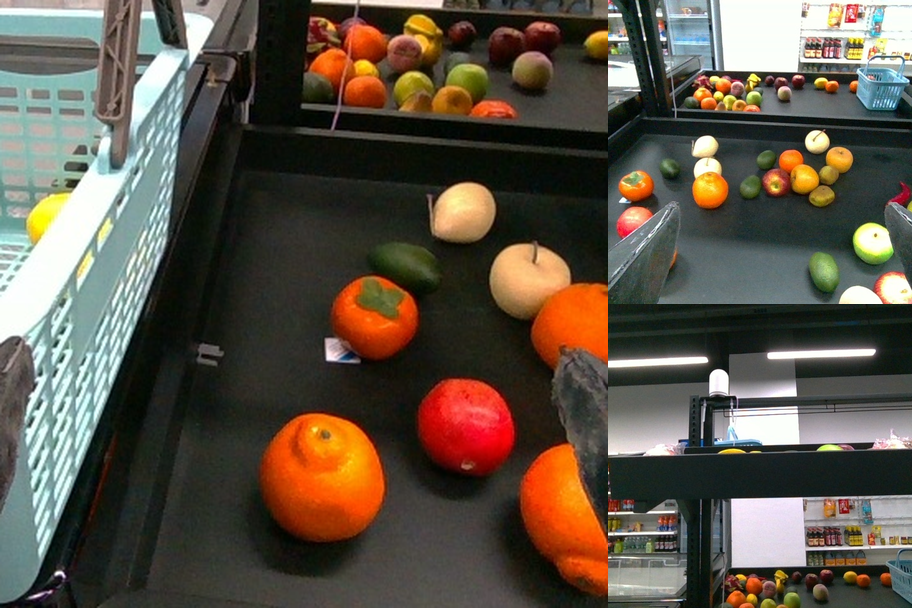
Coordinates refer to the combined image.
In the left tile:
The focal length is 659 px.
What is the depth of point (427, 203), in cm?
94.5
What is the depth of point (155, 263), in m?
0.485
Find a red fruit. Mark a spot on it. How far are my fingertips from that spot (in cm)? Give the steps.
Where the fingertips would meet: at (292, 364), depth ~ 10.2 cm
Red fruit: at (466, 427), depth ~ 52.7 cm
Forward = object depth - fingertip depth = 52.7 - 10.2 = 42.5 cm
Right of the fingertips ~ 17.8 cm
Down from the fingertips ~ 14.1 cm
Distance = sqrt(forward**2 + right**2 + down**2) = sqrt(42.5**2 + 17.8**2 + 14.1**2) = 48.2 cm
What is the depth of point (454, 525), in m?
0.514
